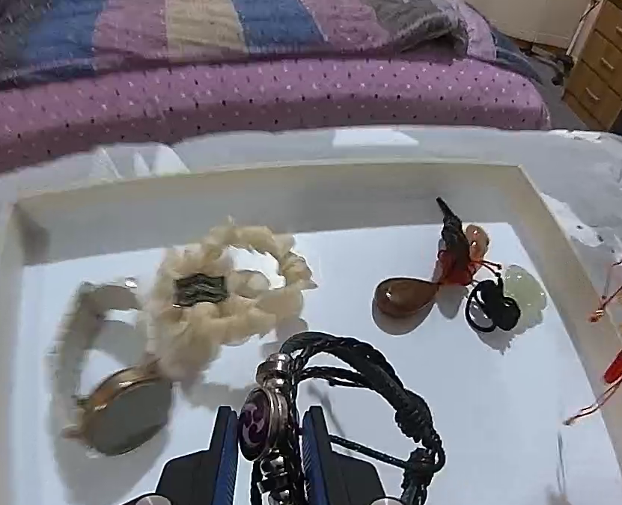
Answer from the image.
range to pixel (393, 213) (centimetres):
28.9
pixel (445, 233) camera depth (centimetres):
25.9
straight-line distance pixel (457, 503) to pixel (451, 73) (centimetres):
100.9
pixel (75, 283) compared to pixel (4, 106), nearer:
pixel (75, 283)
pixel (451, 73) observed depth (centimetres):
99.8
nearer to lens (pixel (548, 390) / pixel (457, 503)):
pixel (457, 503)
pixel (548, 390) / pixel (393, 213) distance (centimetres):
14.3
